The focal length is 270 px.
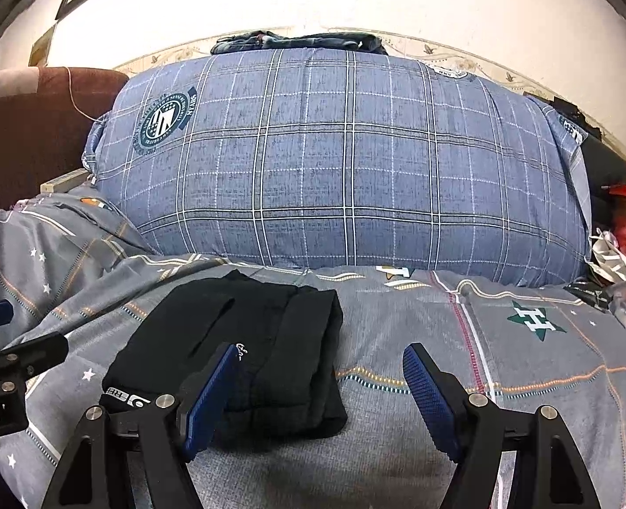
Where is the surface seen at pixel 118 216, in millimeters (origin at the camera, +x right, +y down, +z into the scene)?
(-405, -86, 457)

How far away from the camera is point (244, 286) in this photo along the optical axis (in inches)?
9.90

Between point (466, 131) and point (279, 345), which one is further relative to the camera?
point (466, 131)

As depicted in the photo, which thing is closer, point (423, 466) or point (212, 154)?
point (423, 466)

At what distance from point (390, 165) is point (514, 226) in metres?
0.282

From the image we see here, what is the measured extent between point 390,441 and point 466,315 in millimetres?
210

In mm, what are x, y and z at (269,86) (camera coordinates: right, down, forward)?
(-86, -328, 450)

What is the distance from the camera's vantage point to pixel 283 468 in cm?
14.1

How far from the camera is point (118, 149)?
0.470m

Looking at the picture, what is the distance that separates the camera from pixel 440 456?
5.52 inches

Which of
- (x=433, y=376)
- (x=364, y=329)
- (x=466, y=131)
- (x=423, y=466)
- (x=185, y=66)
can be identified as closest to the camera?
(x=433, y=376)

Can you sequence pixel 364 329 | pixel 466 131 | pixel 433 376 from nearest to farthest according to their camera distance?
pixel 433 376
pixel 364 329
pixel 466 131

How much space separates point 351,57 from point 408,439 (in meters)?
0.619

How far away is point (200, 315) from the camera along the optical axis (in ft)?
0.704

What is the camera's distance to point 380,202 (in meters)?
0.451

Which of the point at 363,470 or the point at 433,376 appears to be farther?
the point at 363,470

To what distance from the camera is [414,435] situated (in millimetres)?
160

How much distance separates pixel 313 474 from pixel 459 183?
491mm

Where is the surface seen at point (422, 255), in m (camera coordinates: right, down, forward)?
(0.198, 0.000, 0.463)

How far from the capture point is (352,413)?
184 millimetres

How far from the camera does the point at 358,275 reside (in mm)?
414

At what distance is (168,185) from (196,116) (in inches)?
5.95

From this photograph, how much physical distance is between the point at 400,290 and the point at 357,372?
0.178 meters
